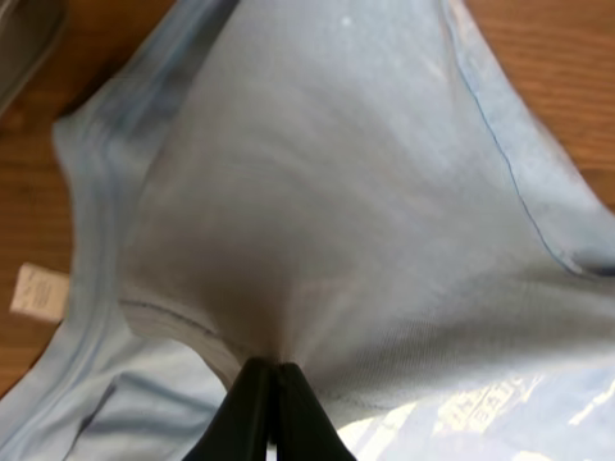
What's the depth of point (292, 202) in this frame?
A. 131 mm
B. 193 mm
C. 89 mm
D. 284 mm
B.
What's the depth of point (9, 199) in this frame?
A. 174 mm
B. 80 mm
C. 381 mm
A.
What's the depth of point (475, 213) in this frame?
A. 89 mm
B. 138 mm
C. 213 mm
C.
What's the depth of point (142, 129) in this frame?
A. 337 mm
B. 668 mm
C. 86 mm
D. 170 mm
D.
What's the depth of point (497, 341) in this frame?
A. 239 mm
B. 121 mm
A.
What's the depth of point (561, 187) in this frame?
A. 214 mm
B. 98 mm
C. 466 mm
A.
